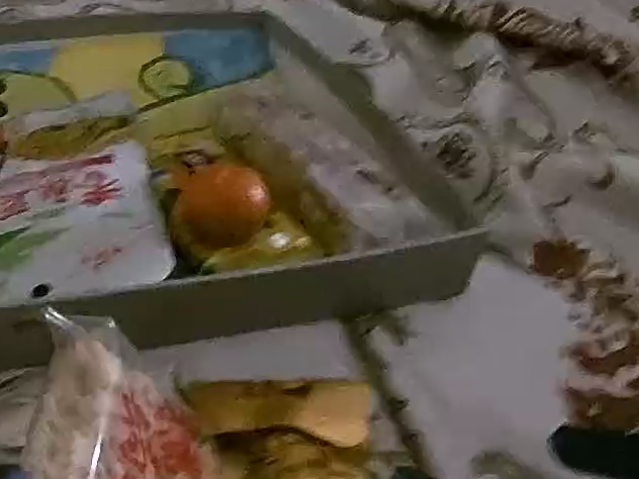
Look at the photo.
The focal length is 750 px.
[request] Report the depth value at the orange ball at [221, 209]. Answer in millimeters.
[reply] 289 mm.
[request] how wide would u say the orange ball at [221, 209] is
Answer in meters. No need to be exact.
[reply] 0.04 m.
